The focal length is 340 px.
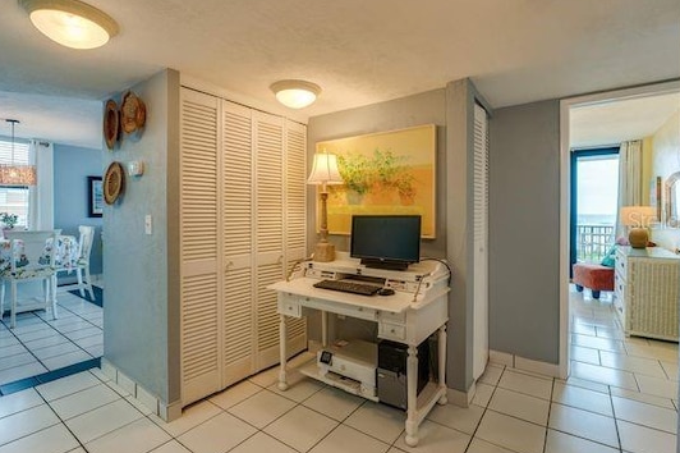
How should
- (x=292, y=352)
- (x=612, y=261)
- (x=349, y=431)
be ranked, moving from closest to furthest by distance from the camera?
1. (x=349, y=431)
2. (x=292, y=352)
3. (x=612, y=261)

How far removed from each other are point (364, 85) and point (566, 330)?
245 centimetres

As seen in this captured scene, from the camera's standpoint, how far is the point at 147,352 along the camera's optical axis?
89.6 inches

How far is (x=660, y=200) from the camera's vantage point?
4436 mm

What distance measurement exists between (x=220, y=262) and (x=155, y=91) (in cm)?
123

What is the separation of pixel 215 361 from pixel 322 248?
1.15m

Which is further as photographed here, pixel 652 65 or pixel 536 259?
pixel 536 259

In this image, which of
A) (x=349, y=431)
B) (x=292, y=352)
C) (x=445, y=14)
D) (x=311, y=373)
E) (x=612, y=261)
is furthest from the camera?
(x=612, y=261)

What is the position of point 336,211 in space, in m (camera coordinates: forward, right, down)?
(2.98, -0.04, -0.13)

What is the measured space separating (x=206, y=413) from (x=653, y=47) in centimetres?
344

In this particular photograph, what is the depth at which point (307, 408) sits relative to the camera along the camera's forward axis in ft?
7.67

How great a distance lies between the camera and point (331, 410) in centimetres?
233

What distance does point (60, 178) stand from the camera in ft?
17.1

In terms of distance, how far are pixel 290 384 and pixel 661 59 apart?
10.6 ft

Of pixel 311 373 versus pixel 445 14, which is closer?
pixel 445 14

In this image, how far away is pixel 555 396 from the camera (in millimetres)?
2536

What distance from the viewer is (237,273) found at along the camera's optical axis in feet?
8.57

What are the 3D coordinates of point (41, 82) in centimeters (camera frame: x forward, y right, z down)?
(225, -206, -99)

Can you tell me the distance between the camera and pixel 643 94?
2468 millimetres

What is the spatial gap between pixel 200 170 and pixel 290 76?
89 cm

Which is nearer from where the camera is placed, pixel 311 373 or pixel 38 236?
pixel 311 373

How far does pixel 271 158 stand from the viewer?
9.42 ft

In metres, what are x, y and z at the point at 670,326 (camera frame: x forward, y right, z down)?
(3.48, 3.19, 0.97)
